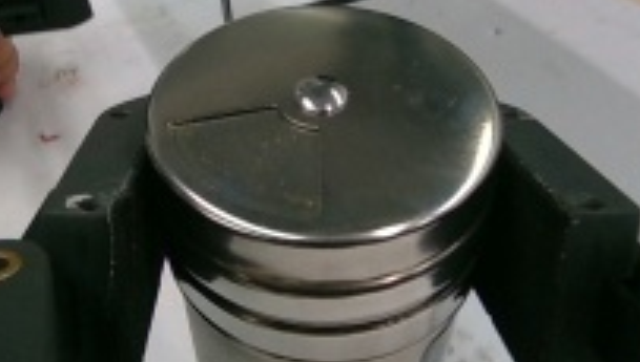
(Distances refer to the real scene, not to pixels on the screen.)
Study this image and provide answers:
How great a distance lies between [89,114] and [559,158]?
1.086ft

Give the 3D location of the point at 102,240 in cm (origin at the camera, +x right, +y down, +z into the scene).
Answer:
(-2.3, 0.6, 7.1)

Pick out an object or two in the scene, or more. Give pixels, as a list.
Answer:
- steel canister [323,206]

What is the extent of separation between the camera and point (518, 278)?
8.6 centimetres

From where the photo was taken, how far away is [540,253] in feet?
0.265

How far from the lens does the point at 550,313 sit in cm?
8.0

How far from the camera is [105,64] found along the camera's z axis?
407 mm

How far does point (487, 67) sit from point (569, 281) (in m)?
0.340

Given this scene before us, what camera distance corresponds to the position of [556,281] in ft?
0.256

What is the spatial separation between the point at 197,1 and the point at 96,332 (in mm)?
410

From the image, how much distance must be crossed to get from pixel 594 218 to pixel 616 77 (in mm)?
351

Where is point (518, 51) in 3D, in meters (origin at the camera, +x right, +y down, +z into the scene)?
(0.115, -0.077, 0.410)

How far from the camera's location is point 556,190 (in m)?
0.079

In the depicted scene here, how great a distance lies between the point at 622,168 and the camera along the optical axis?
344mm

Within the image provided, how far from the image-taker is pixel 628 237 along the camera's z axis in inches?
2.99
